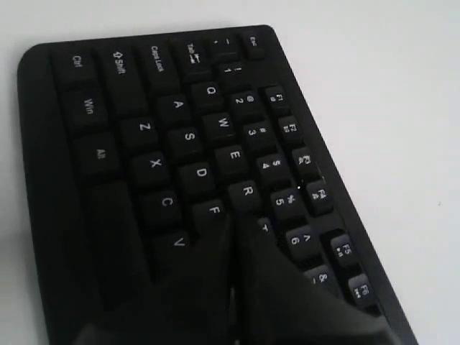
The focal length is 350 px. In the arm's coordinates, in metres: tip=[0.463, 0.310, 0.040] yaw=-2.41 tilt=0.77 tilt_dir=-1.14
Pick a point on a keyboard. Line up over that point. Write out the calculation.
Keyboard: pixel (143, 130)
Where the gripper would land: (210, 265)
Error right in the picture ≈ -0.034 m
Error up in the picture ≈ 0.058 m
Picture right, in the arm's axes = (cos(yaw), sin(yaw)) = (cos(-2.41), sin(-2.41)) = (-0.744, -0.668)
Picture up, in the arm's axes = (-sin(yaw), cos(yaw)) = (0.668, -0.744)
Move = error right × picture right + error up × picture up = -0.034 × (-0.744, -0.668) + 0.058 × (0.668, -0.744) = (0.064, -0.020) m
Goal = tip + move = (0.463, 0.310) + (0.064, -0.020) = (0.527, 0.290) m
Length of the move = √(0.064² + (-0.020)²) = 0.067 m
Lined up before moving (within 0.02 m)? 0.067 ≥ 0.02, so no
